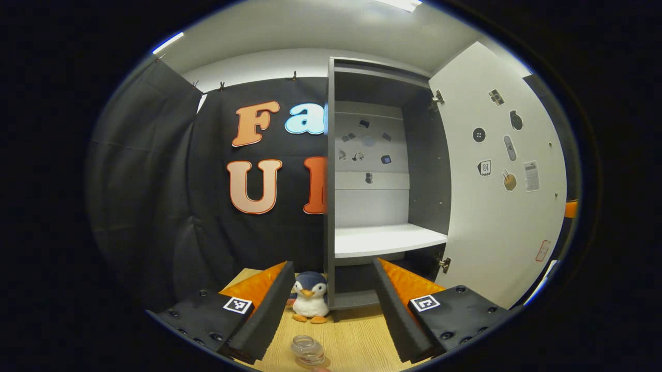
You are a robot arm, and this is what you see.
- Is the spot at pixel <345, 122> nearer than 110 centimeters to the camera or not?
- yep
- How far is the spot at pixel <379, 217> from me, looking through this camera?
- approx. 63.9 centimeters
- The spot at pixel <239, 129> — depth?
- approx. 77.9 centimeters
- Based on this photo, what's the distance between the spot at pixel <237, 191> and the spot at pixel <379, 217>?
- approx. 69.5 centimeters
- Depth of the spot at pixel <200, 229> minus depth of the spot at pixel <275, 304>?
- approx. 59.2 centimeters
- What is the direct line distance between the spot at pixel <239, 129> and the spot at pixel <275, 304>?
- approx. 96.6 centimeters
